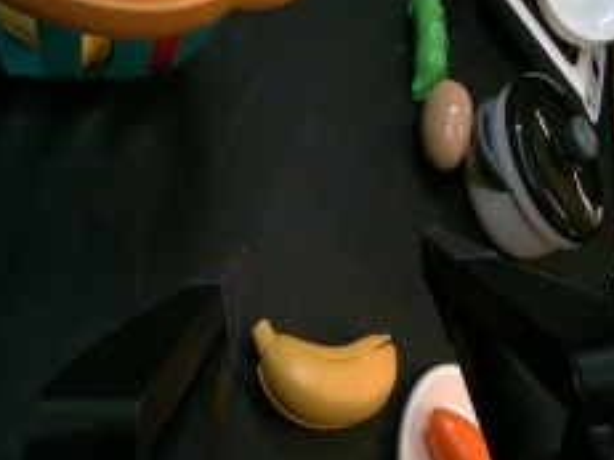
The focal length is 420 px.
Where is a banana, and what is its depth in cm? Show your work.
Position in the image: (328, 373)
Edges: (259, 371), (394, 386)
Span in pixels = √((394 − 259)² + (386 − 371)²) = 136 px
Actual span ≈ 10.2 cm
Distance from the camera = focal length × actual span ÷ span in pixels = 420 × 10.2 ÷ 136 = 31.5 cm
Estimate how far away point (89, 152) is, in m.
0.29
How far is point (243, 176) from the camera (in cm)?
33.8
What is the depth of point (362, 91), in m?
0.43
